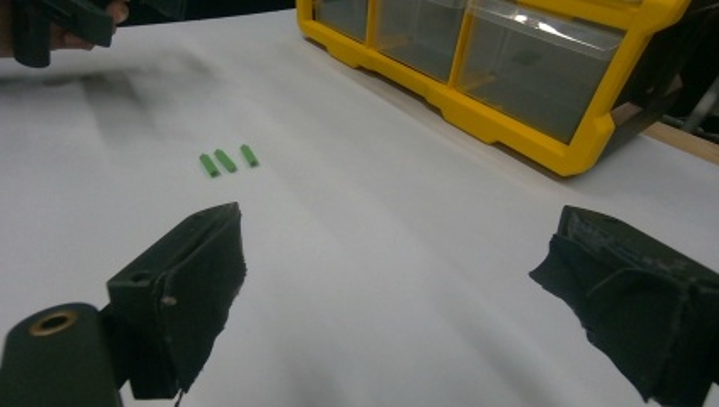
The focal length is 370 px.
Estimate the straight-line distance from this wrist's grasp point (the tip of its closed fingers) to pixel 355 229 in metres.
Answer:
0.121

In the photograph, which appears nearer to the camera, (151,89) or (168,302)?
(168,302)

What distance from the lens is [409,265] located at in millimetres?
213

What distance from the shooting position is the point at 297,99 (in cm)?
36.0

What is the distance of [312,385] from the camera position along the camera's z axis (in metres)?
0.160

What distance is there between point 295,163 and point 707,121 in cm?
159.4

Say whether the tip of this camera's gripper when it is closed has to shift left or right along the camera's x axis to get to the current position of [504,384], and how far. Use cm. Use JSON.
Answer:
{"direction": "right", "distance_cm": 5.7}

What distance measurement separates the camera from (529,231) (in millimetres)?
239

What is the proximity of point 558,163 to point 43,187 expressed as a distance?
360 millimetres

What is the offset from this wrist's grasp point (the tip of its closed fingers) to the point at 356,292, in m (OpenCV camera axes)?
(-0.010, 0.039, 0.085)

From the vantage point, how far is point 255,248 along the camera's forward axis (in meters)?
0.216

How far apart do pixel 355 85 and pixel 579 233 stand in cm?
33.8

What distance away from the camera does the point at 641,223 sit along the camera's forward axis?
9.91 inches

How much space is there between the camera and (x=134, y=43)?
44.4 cm

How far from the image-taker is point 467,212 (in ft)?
0.820

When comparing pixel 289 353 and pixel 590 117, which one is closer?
pixel 289 353

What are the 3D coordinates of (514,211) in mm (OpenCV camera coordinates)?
(108, 5, 254)

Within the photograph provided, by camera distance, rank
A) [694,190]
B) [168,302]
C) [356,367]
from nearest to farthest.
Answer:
[168,302], [356,367], [694,190]

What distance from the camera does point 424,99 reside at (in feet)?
1.229

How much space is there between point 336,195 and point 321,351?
0.112 m

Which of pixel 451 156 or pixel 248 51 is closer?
pixel 451 156

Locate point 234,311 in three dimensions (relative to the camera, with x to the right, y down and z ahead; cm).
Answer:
(-6.2, 5.4, 18.4)

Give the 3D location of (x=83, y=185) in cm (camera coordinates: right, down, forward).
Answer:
(-18.7, -1.2, 24.9)

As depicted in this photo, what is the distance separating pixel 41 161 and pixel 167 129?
0.286 feet

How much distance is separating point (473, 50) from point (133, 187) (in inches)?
11.06

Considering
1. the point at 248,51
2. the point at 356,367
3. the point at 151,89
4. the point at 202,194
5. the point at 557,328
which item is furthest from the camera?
the point at 248,51

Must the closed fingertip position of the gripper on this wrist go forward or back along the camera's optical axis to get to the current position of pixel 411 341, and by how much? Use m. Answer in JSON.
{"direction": "forward", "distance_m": 0.065}
